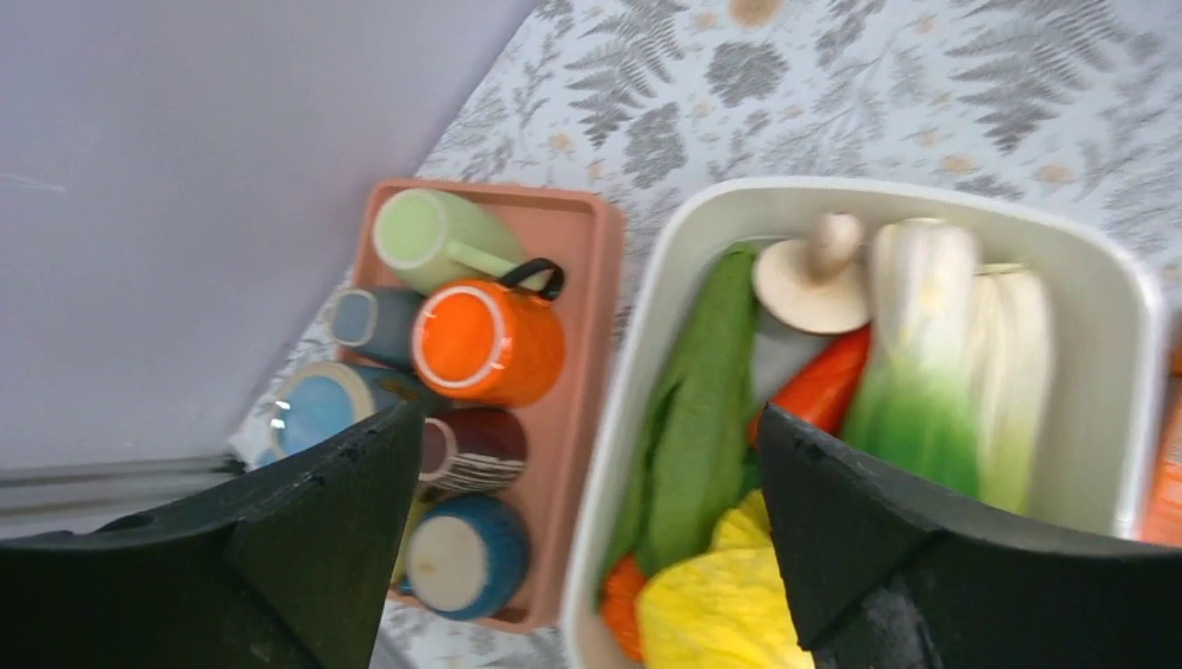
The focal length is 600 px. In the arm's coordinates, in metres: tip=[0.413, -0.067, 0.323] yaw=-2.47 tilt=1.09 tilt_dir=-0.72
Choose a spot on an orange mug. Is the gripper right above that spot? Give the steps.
Orange mug: at (485, 340)
Where the gripper would land: (719, 441)
Error right in the image ≈ -0.143 m
Error up in the image ≈ 0.065 m
Image right, in the arm's axes = (cos(yaw), sin(yaw)) = (cos(-2.47), sin(-2.47)) = (-0.783, -0.622)
Image up, in the arm's axes = (-sin(yaw), cos(yaw)) = (0.622, -0.783)
Move = error right × image right + error up × image up = -0.143 × (-0.783, -0.622) + 0.065 × (0.622, -0.783) = (0.152, 0.038) m
Target = tip + move = (0.413, -0.067) + (0.152, 0.038) = (0.565, -0.029) m
Distance to move = √(0.152² + 0.038²) = 0.157 m
Lined up (within 0.02 m)? 0.157 ≥ 0.02, so no
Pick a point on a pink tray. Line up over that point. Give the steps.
Pink tray: at (568, 226)
Where the gripper would land: (719, 441)
Error right in the image ≈ -0.119 m
Error up in the image ≈ 0.174 m
Image right, in the arm's axes = (cos(yaw), sin(yaw)) = (cos(-2.47), sin(-2.47)) = (-0.783, -0.622)
Image up, in the arm's axes = (-sin(yaw), cos(yaw)) = (0.622, -0.783)
Move = error right × image right + error up × image up = -0.119 × (-0.783, -0.622) + 0.174 × (0.622, -0.783) = (0.201, -0.062) m
Target = tip + move = (0.413, -0.067) + (0.201, -0.062) = (0.614, -0.129) m
Distance to move = √(0.201² + (-0.062)²) = 0.210 m
Lined up already (within 0.02 m)? 0.210 ≥ 0.02, so no
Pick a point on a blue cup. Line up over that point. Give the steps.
Blue cup: at (371, 312)
Where the gripper would land: (719, 441)
Error right in the image ≈ -0.235 m
Error up in the image ≈ 0.091 m
Image right, in the arm's axes = (cos(yaw), sin(yaw)) = (cos(-2.47), sin(-2.47)) = (-0.783, -0.622)
Image up, in the arm's axes = (-sin(yaw), cos(yaw)) = (0.622, -0.783)
Move = error right × image right + error up × image up = -0.235 × (-0.783, -0.622) + 0.091 × (0.622, -0.783) = (0.241, 0.075) m
Target = tip + move = (0.413, -0.067) + (0.241, 0.075) = (0.654, 0.008) m
Distance to move = √(0.241² + 0.075²) = 0.252 m
Lined up already (within 0.02 m)? 0.252 ≥ 0.02, so no
